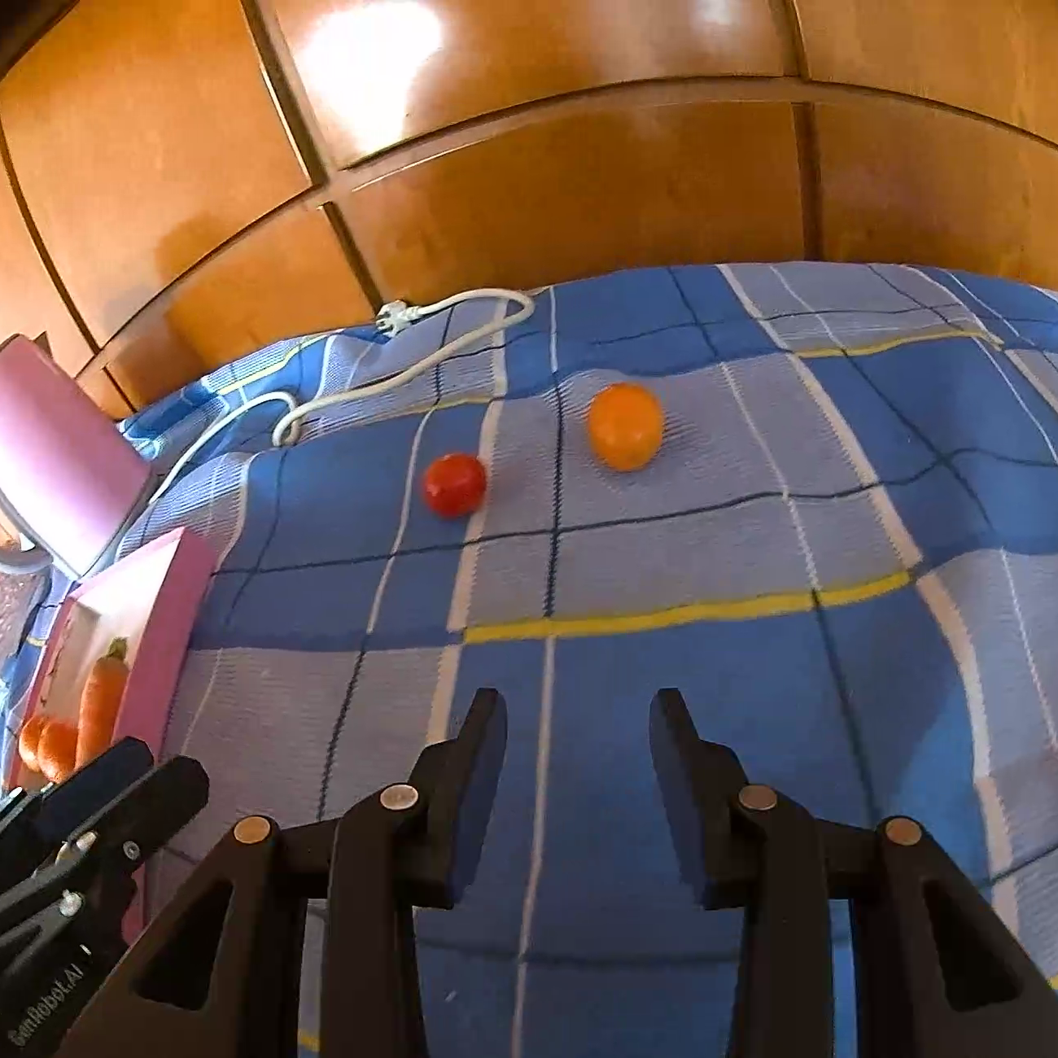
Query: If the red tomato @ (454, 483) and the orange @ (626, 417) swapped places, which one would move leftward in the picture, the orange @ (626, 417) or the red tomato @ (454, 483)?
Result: the orange
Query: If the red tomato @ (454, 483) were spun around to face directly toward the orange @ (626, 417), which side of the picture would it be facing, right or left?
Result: right
